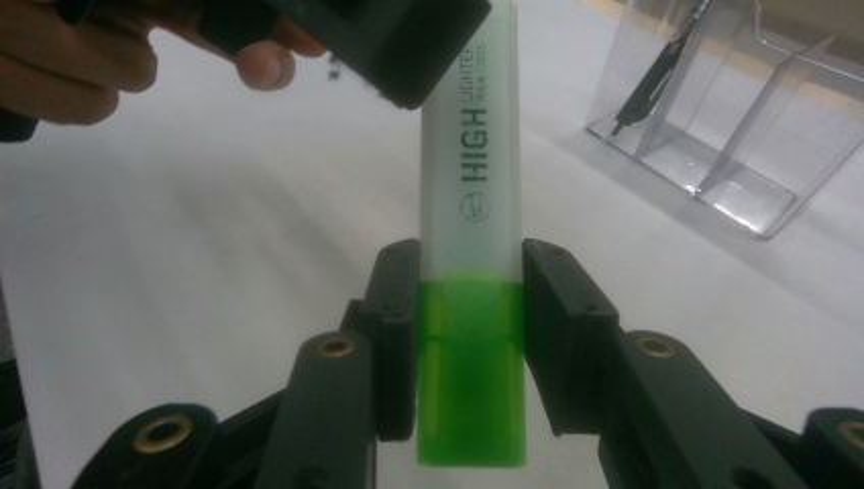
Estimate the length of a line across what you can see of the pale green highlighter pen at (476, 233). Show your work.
Real size ≈ 1.9 cm
Opposite edges: (420, 233), (520, 233)
Size in pixels = 520 − 420 = 100 px
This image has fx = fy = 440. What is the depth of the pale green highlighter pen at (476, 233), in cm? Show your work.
Distance = focal length × real size ÷ size in pixels = 440 × 1.9 ÷ 100 = 8.4 cm
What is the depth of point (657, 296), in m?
0.206
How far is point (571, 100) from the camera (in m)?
0.320
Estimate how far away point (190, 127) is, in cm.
27.2
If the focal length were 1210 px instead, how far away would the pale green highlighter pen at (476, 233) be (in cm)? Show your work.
Distance = focal length × real size ÷ size in pixels = 1210 × 1.9 ÷ 100 = 23.0 cm
